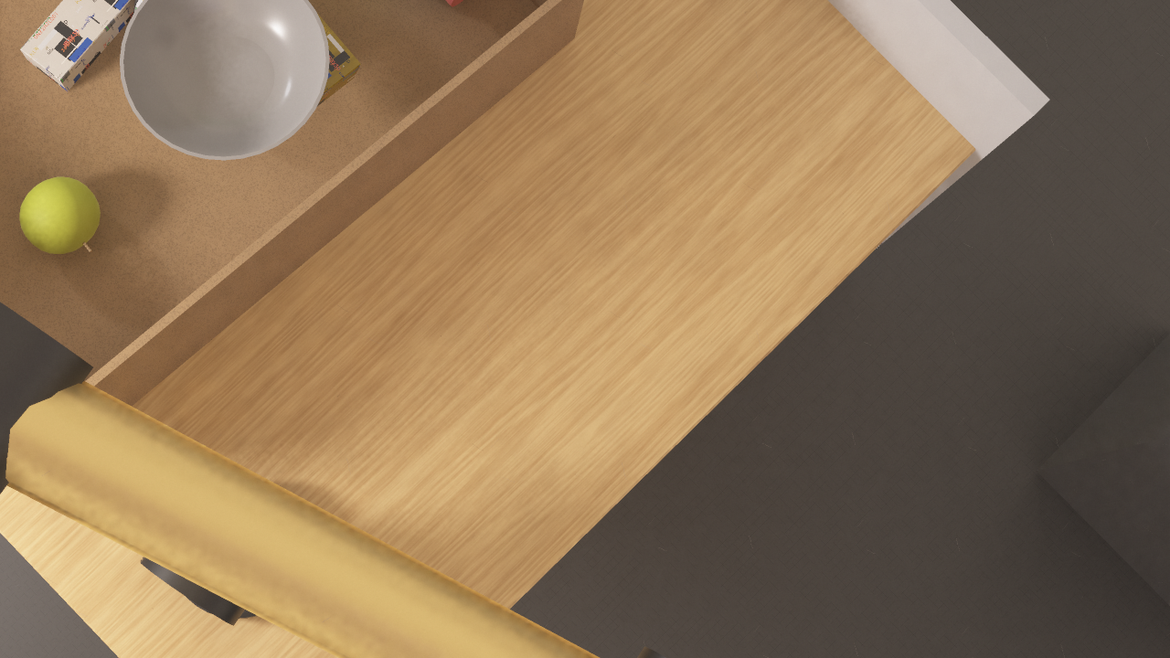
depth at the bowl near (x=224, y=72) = 1.6 m.
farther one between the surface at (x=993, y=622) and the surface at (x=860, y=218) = The surface at (x=993, y=622).
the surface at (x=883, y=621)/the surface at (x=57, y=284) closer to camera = The surface at (x=57, y=284).
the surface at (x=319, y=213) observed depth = 1.6 m.
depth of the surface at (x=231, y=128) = 1.6 m.
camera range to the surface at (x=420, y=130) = 1.6 m.
